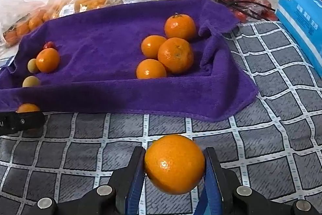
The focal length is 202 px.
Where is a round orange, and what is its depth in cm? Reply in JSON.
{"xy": [175, 164], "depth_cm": 9.8}
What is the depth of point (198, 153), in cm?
10.6
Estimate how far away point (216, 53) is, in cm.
21.1
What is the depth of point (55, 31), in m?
0.334
